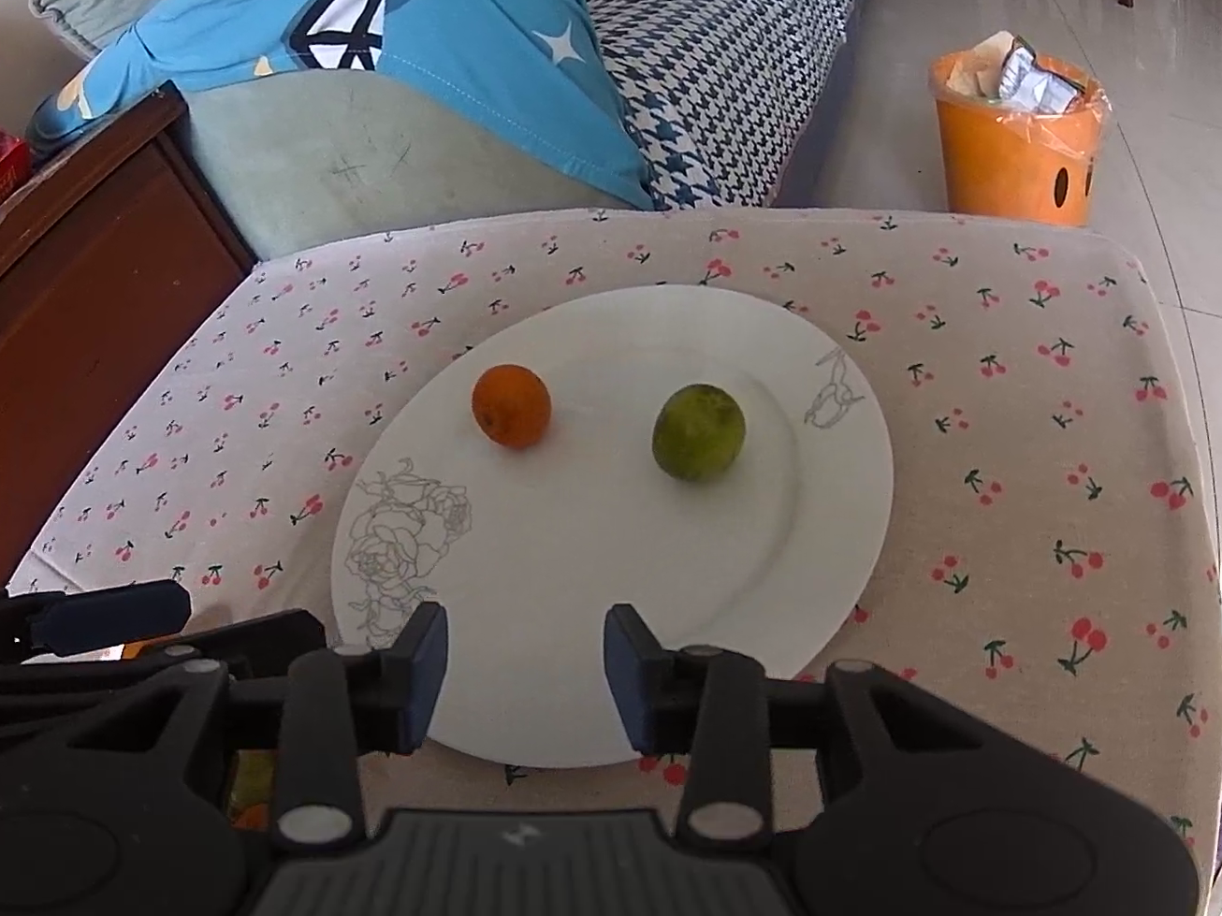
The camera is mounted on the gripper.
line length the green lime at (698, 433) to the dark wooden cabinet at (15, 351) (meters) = 0.426
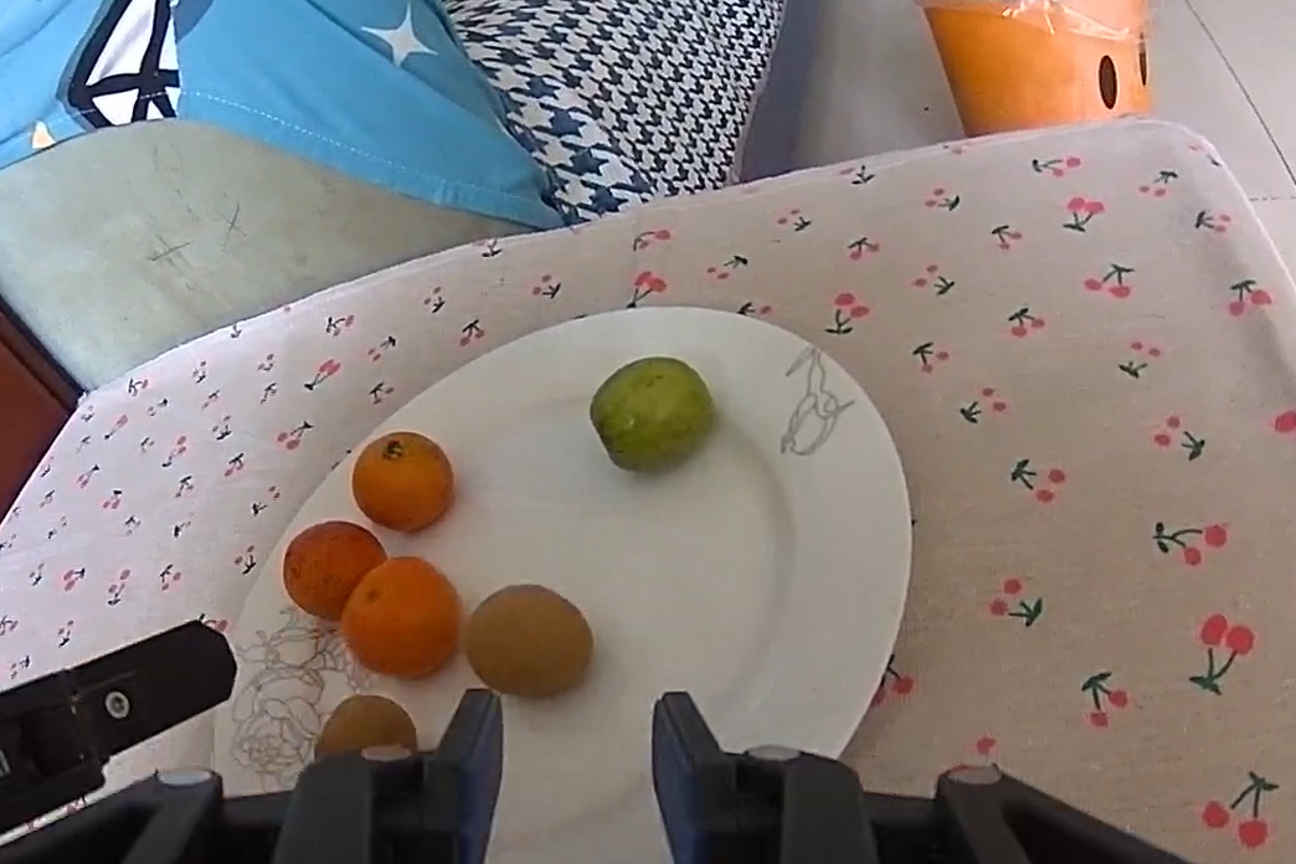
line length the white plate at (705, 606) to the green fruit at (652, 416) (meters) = 0.053
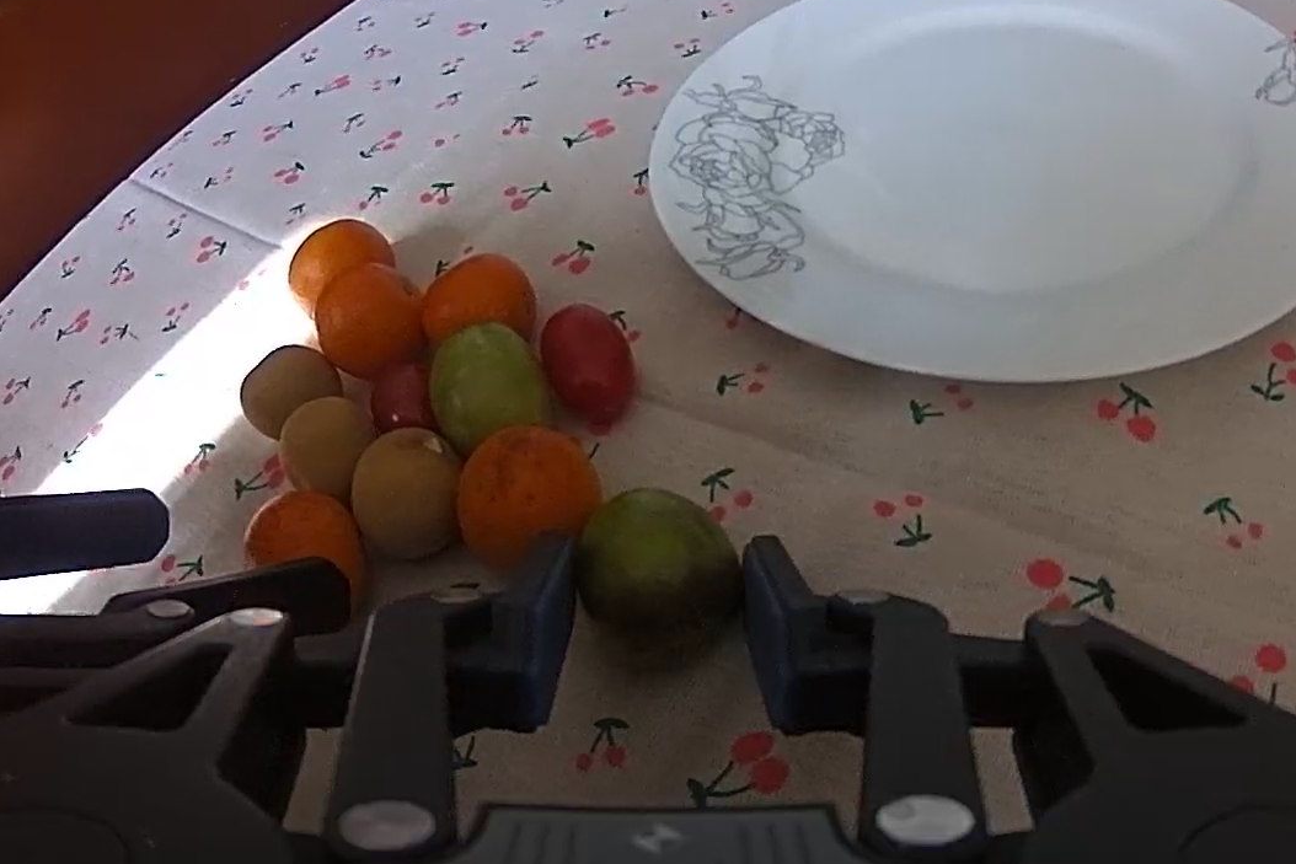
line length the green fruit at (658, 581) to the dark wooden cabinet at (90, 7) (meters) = 0.391
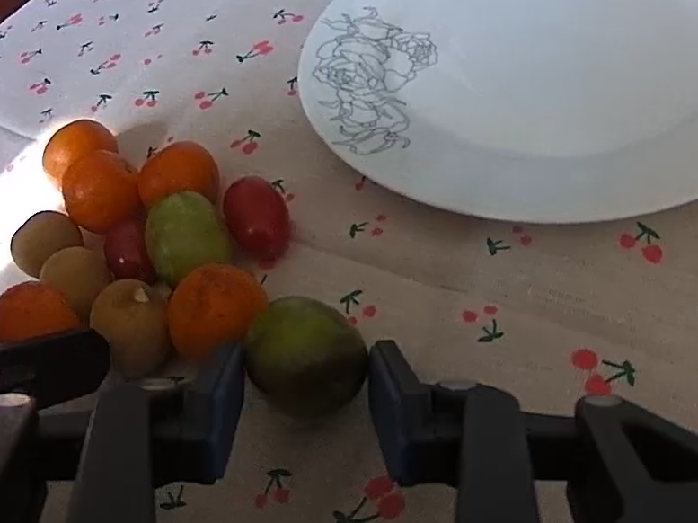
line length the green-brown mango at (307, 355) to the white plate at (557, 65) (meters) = 0.157
